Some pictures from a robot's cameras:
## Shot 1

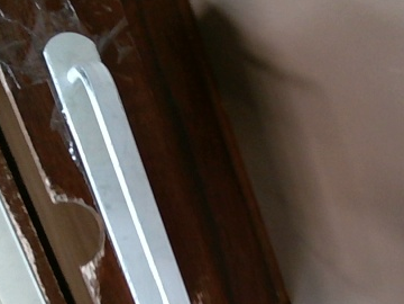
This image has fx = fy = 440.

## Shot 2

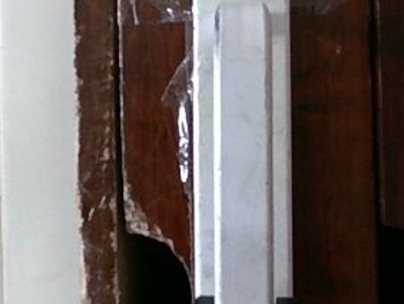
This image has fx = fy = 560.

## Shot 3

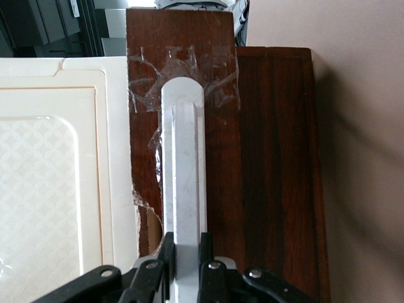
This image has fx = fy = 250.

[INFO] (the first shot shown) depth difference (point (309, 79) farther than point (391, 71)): 6.4 cm
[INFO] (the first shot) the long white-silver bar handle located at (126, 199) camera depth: 24.9 cm
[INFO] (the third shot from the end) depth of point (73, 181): 25.8 cm
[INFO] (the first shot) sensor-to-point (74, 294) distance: 35.8 cm
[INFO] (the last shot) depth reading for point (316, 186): 28.4 cm
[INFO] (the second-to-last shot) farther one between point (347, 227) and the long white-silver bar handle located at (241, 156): point (347, 227)
